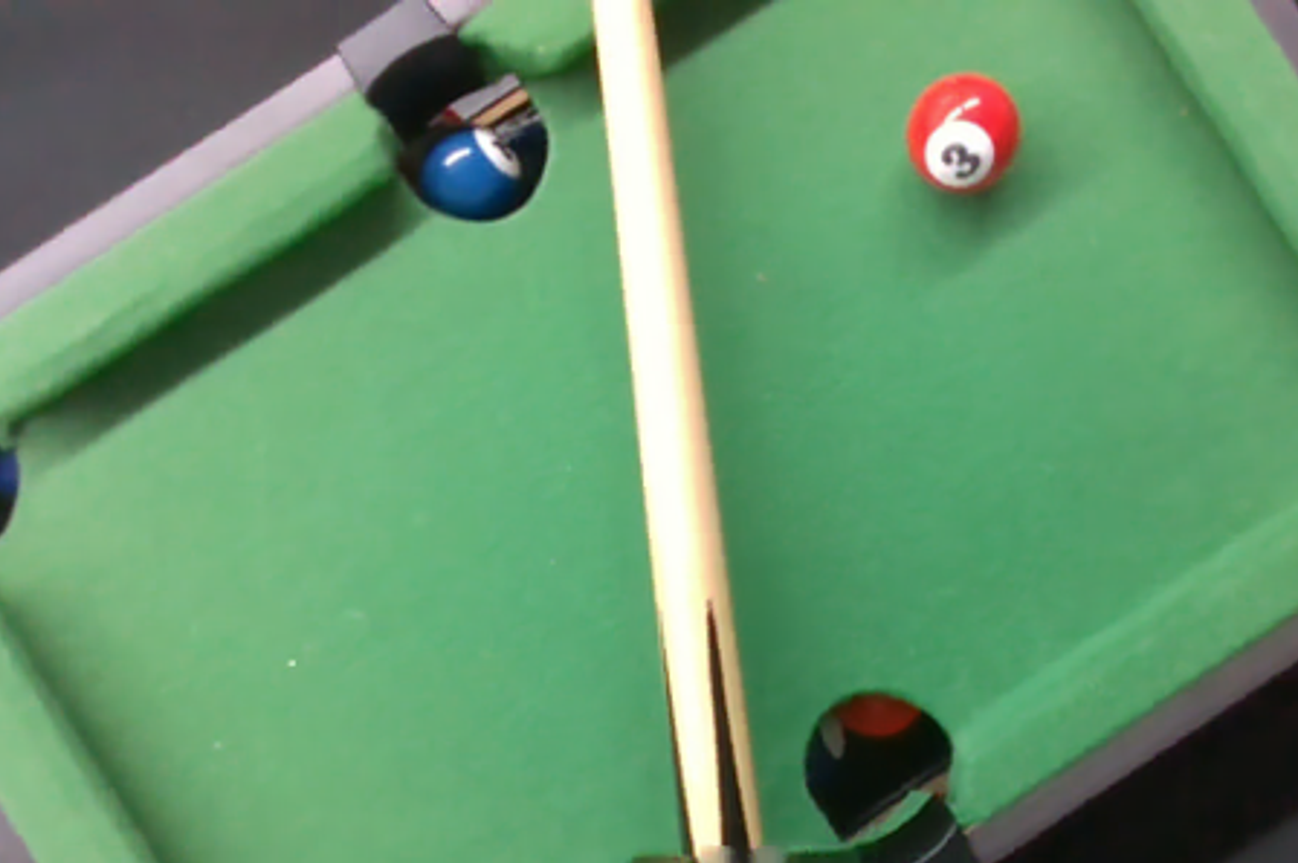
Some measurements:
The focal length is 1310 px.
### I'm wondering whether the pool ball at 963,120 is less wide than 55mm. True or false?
True

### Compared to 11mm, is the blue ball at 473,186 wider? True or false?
True

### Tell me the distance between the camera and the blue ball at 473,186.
306mm

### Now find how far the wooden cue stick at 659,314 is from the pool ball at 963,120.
78mm

